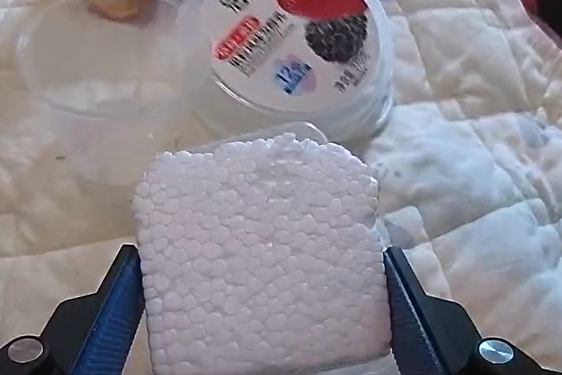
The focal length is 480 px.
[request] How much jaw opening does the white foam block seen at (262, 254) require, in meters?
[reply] 0.058 m
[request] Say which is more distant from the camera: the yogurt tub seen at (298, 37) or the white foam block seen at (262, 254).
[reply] The yogurt tub
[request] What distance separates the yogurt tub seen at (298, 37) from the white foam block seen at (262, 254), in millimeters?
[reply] 102 mm
